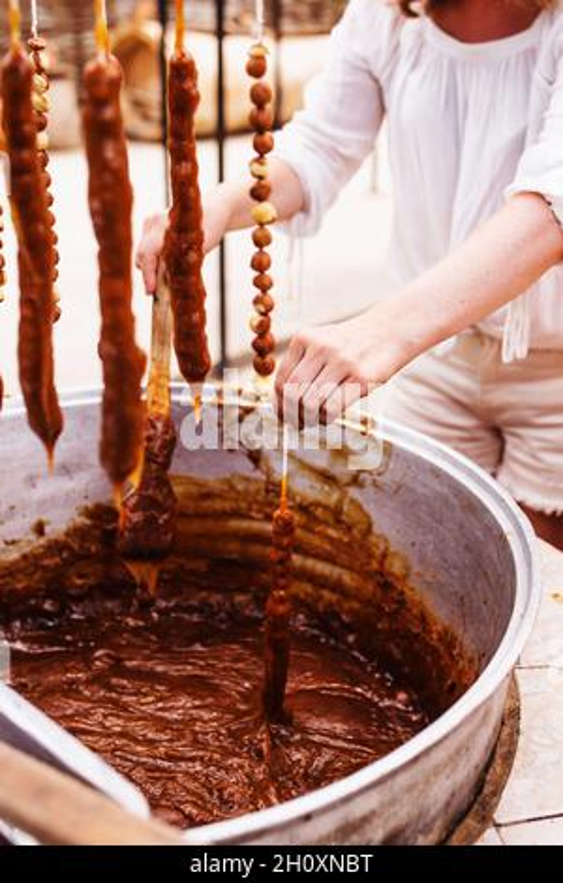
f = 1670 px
Can you estimate how wide the hazelnut on string at pixel (261, 213) actually is? I need it in m. Just the number.

0.02

In the actual world, the hazelnut on string at pixel (261, 213) is how far from the coated nut candy at pixel (186, 226)? I need it in m. Just the number.

0.14

What's the real length of the hazelnut on string at pixel (261, 213), longest dimension? I need it in m. Just the number.

0.28

Could you tell me whether the coated nut candy at pixel (186, 226) would fit into a gap 0.05 m wide? True or false?

True.

How long is the coated nut candy at pixel (186, 226), measured along its longest visible side? I need it in m. Just the number.

0.23

